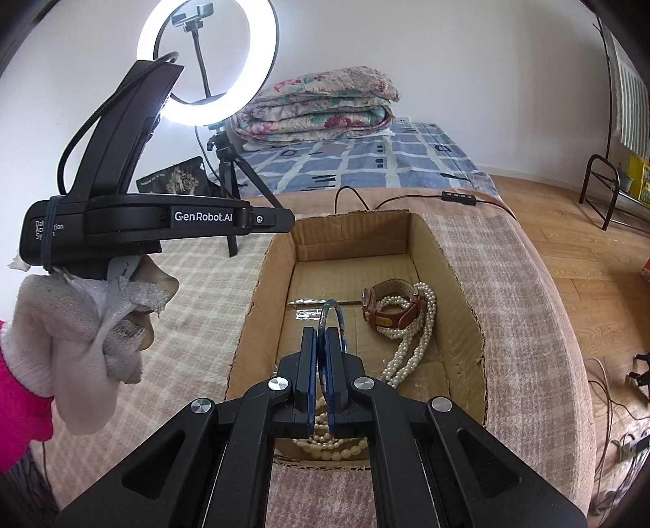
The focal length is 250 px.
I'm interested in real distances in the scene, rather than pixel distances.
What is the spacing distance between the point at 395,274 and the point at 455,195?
9.58 inches

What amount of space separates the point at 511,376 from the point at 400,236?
0.686ft

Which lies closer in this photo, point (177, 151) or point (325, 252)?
point (325, 252)

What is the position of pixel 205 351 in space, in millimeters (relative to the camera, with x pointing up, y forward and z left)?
(-91, 248, 127)

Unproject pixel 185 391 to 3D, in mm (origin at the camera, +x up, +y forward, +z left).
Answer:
(-126, 210, 139)

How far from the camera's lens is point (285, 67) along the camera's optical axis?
1.14 m

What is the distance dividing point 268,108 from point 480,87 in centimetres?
119.9

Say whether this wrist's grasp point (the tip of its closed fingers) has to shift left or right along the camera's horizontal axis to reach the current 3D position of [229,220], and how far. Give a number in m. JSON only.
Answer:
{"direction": "left", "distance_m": 0.044}

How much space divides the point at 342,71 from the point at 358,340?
3.348 feet

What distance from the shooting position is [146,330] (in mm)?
107

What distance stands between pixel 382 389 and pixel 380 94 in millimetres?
1024

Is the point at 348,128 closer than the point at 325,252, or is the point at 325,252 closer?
the point at 325,252

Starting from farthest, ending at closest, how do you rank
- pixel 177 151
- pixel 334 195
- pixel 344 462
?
pixel 177 151, pixel 334 195, pixel 344 462

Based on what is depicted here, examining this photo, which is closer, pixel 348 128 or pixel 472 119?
pixel 348 128

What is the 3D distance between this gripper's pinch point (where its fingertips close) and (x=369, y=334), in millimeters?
114

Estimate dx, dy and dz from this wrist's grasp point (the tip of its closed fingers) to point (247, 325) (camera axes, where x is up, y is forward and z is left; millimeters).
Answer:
(-8, 61, 59)

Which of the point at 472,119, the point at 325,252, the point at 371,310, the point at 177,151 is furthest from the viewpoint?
the point at 472,119

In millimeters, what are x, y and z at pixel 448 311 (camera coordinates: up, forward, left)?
(-36, 195, -112)

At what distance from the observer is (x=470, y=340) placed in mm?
158

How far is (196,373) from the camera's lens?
22.6cm

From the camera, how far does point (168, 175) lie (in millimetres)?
436

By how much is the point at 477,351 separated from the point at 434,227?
24.5cm

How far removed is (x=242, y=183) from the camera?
681mm

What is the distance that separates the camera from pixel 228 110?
286mm

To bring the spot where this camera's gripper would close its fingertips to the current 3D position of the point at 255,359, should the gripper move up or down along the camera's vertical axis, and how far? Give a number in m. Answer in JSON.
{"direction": "down", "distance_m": 0.036}

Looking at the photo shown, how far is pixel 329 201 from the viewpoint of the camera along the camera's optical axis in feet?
1.52

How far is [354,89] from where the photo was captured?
76.9 centimetres
